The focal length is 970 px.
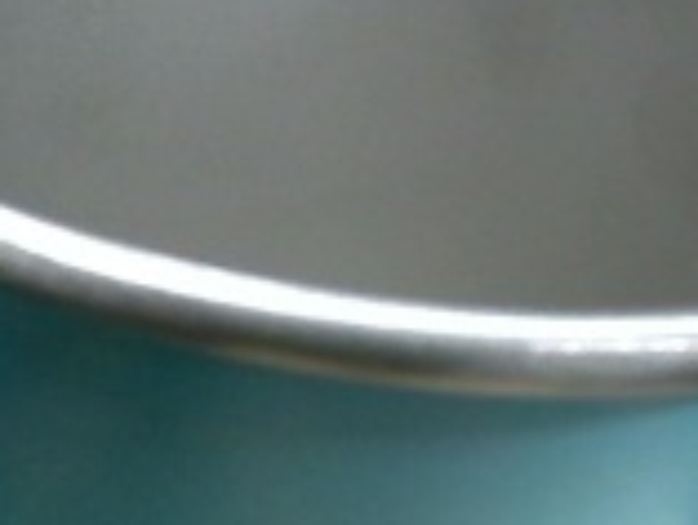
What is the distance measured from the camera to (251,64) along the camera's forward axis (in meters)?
0.117

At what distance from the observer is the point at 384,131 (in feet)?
0.402

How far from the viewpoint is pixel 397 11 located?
0.116m

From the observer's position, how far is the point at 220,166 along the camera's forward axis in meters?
0.121
